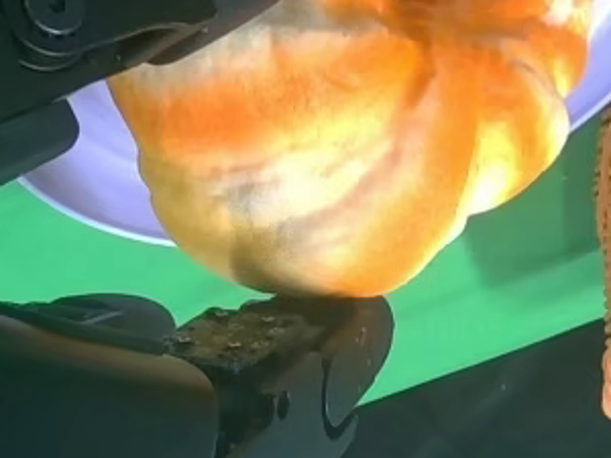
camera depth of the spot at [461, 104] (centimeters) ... 11.9
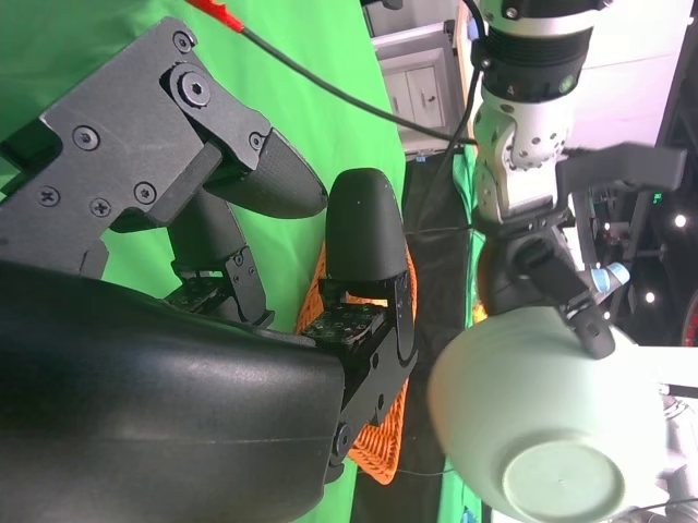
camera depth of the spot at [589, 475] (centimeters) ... 29.6
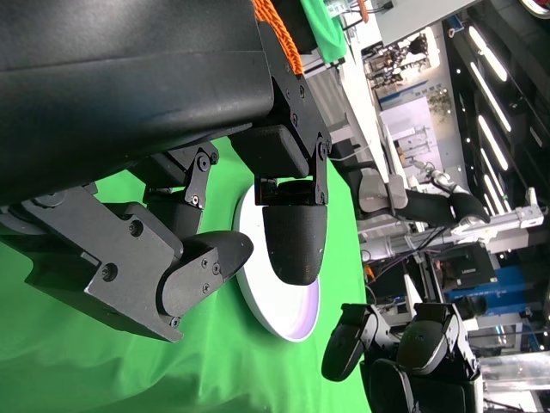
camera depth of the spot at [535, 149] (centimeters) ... 513.7
